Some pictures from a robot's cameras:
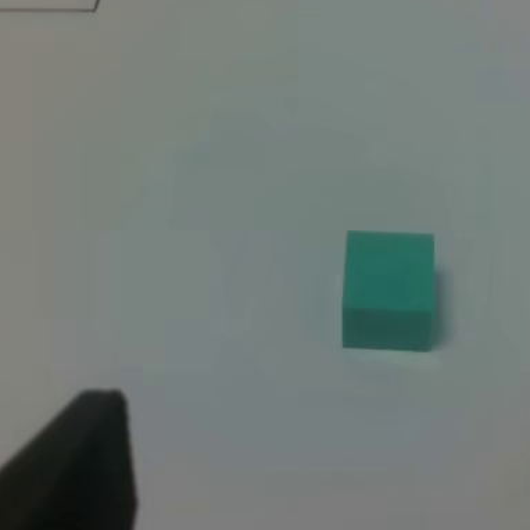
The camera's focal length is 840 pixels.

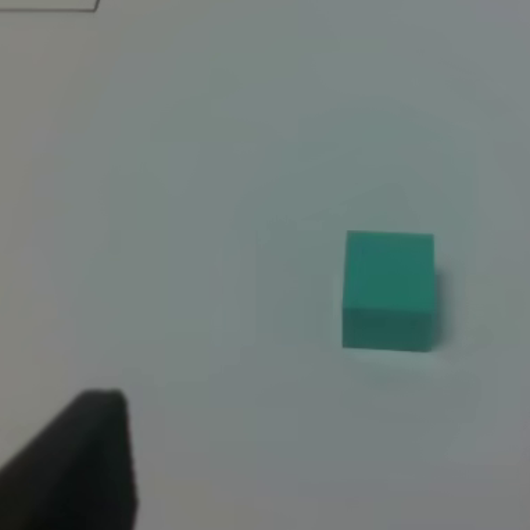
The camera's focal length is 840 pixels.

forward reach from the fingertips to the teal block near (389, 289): 8.9 inches
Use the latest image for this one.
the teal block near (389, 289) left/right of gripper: Right
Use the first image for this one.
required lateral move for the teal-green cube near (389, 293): Right
